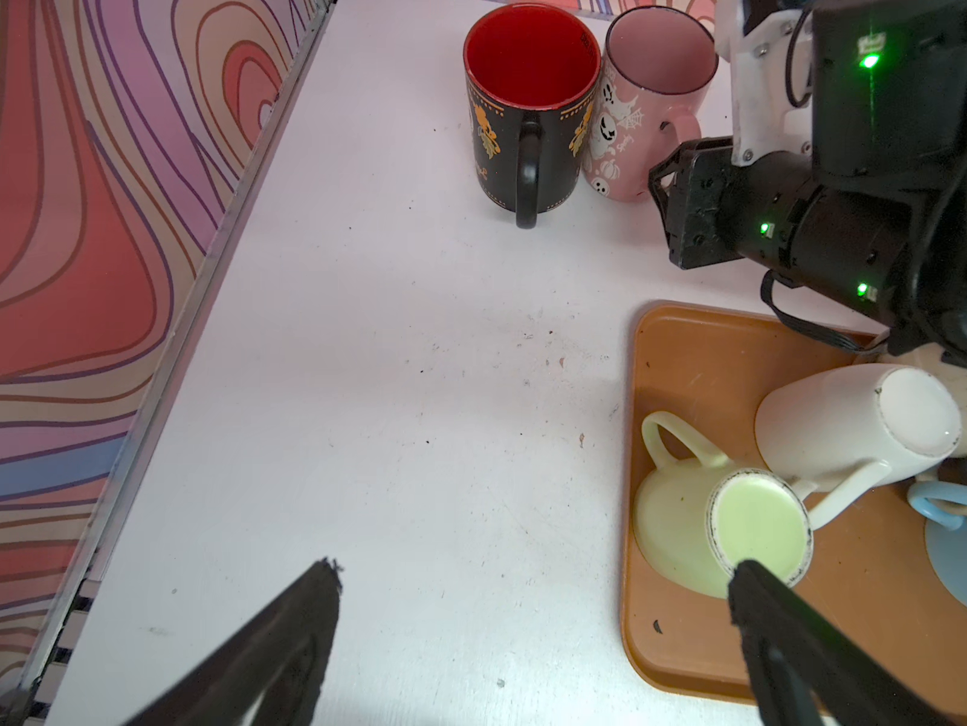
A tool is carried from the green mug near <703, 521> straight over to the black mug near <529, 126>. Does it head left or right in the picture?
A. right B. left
B. left
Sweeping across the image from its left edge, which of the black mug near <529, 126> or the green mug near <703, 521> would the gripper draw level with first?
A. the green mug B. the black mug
B. the black mug
